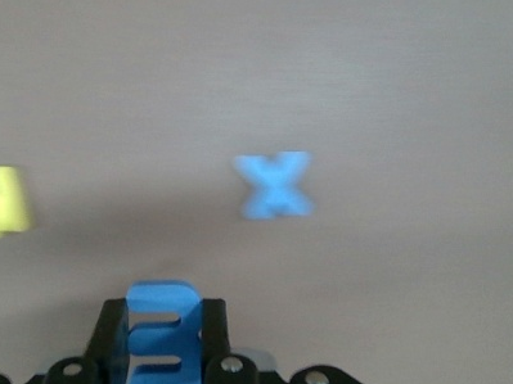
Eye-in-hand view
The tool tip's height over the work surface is 7.4 cm.
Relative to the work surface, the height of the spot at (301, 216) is 0.0 cm.
